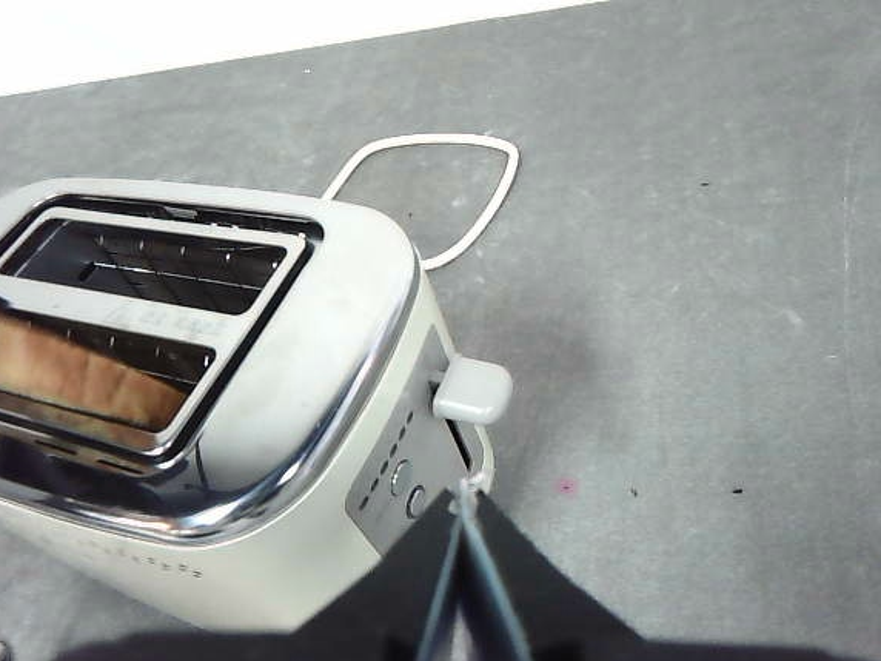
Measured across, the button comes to 1.1 inches.
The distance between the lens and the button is 11.0 inches.
